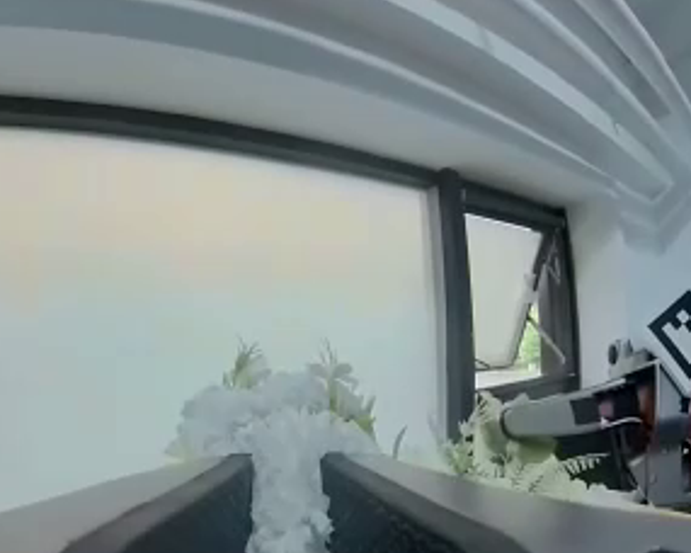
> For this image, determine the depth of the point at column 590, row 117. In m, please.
Estimated at 1.322 m.
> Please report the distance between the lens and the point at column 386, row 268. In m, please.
Approximately 1.250 m.
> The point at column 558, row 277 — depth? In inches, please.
Approximately 69.8 in.
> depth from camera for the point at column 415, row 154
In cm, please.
The depth is 120.7 cm.
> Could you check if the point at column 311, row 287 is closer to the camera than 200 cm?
yep
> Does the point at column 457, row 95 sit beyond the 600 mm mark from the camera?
yep
